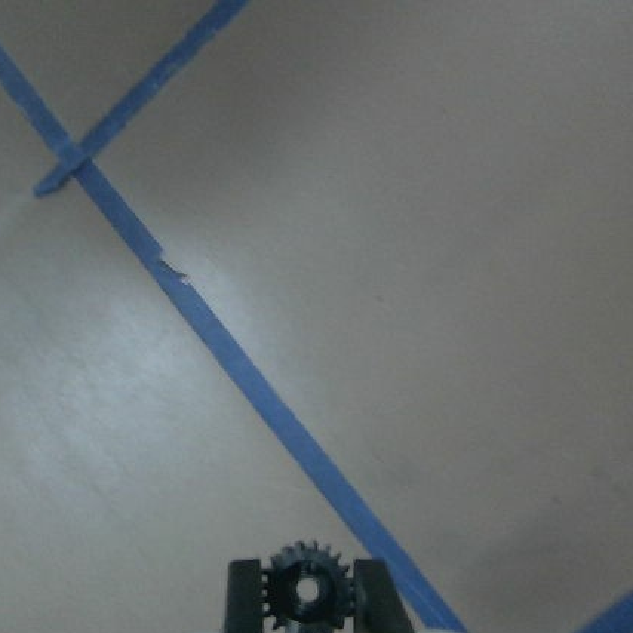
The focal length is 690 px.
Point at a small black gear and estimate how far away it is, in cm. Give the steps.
Pixel: (307, 593)
Opposite edges: (266, 592), (352, 592)
Size in the image = 352 − 266 = 86 px
True size ≈ 1.8 cm
Depth = focal length × true size / size in the image = 690 × 1.8 / 86 = 14.4 cm
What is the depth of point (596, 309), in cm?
21.7
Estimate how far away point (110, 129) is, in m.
0.274
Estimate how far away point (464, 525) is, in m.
0.225
